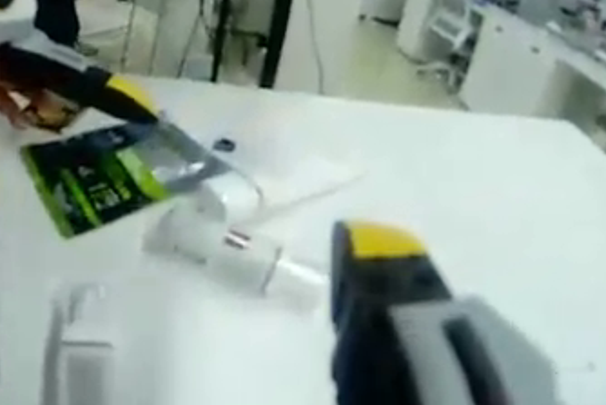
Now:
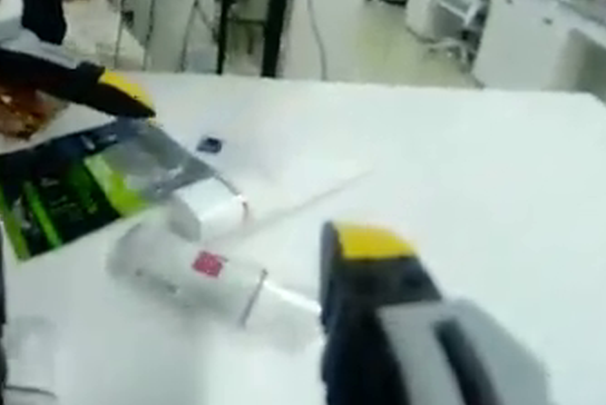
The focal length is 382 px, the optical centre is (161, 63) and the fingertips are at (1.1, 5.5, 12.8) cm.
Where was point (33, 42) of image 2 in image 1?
[44, 43]
